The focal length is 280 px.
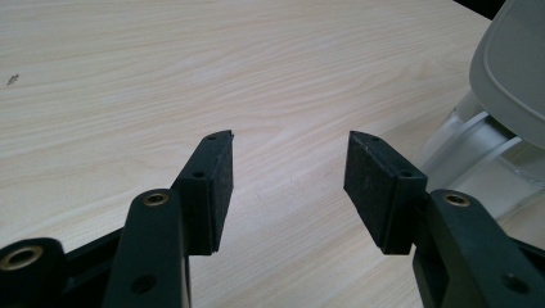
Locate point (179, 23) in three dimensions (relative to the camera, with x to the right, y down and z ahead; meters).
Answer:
(-0.113, -0.158, 0.335)

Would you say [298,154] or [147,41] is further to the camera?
[147,41]

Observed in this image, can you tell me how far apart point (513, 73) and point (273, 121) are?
0.166m

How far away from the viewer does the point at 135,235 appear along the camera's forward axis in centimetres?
6.2

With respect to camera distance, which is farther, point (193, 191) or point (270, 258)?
point (270, 258)

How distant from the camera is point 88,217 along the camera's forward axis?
0.572 feet

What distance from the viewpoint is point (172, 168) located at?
0.206m

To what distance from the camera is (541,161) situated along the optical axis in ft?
0.481

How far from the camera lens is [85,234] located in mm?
168

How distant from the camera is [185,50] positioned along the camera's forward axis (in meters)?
0.302

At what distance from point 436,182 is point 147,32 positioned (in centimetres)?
32.1

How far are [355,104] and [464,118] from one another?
0.119 metres

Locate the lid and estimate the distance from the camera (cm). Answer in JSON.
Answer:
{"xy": [513, 71], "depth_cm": 13.2}

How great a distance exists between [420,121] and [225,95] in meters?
0.198

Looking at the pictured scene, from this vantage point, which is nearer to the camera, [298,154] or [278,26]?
[298,154]

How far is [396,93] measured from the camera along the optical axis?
309mm

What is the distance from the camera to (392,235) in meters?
0.083

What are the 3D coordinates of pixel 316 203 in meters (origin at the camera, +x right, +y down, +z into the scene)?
(0.032, 0.036, 0.205)
